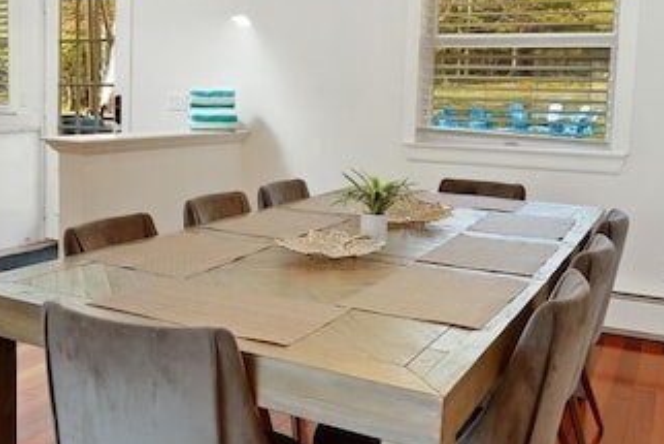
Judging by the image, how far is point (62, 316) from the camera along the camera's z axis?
1.39 m

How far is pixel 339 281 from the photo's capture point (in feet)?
6.50

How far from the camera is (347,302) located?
1.79m

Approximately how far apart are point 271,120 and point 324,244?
2835 millimetres

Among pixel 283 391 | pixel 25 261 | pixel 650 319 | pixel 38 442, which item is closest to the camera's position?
pixel 283 391

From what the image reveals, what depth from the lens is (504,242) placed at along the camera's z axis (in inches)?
101

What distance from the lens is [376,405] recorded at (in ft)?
4.33

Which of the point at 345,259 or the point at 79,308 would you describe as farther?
the point at 345,259

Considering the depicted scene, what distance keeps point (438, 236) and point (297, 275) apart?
779mm

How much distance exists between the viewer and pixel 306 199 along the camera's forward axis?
3.45 meters

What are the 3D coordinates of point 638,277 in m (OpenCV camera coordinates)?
(1.57, 0.28, 4.22)

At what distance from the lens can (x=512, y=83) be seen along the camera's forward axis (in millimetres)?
4427

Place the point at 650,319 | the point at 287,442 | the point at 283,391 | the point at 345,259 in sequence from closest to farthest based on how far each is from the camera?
the point at 283,391
the point at 287,442
the point at 345,259
the point at 650,319

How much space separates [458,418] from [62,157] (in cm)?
296

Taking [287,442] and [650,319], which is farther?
[650,319]

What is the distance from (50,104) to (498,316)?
4864 mm

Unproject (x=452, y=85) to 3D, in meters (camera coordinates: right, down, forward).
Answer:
(0.69, -0.80, 4.56)

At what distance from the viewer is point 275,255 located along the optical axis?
2.25 meters

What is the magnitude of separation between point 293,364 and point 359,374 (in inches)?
4.9

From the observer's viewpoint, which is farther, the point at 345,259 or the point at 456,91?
the point at 456,91

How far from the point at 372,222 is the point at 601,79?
2275 millimetres

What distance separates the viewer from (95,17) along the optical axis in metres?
5.49

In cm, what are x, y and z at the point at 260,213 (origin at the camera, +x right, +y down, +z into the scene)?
(-28, -3, 296)
